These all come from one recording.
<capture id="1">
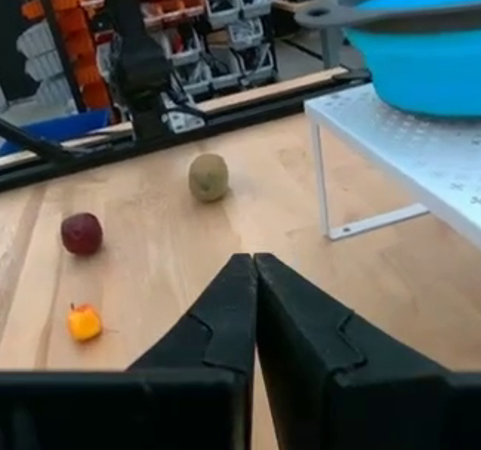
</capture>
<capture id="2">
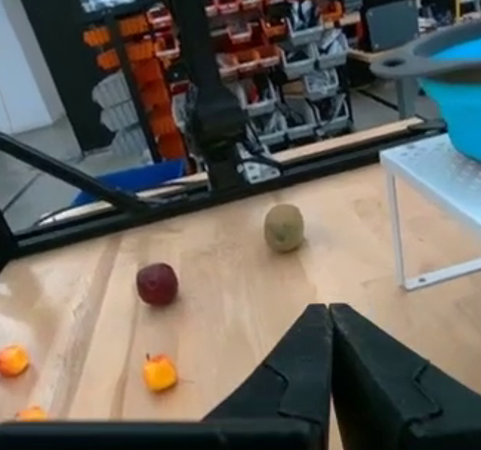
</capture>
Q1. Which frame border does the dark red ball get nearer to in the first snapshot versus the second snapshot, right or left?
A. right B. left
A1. B. left

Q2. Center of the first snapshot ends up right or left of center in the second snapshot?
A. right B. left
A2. A. right

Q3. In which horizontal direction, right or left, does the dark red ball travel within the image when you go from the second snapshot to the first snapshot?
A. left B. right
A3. A. left

